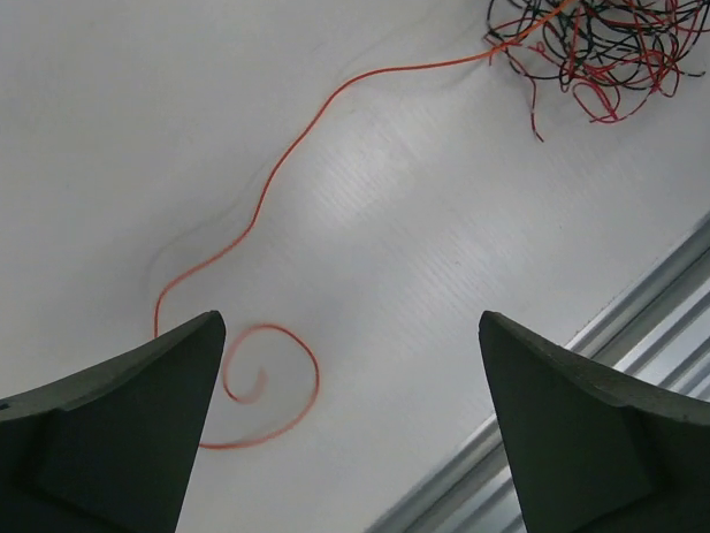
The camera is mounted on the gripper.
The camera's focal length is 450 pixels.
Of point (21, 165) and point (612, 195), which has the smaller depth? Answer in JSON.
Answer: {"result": "point (21, 165)"}
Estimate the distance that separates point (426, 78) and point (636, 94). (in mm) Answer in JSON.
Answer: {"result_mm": 151}
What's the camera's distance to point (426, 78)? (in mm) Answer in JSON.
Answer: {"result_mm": 289}
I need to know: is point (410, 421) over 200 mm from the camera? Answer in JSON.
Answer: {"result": true}
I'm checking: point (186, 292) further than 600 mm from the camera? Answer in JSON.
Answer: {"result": false}
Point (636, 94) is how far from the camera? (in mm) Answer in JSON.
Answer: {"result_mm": 311}
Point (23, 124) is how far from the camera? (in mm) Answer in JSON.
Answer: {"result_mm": 259}
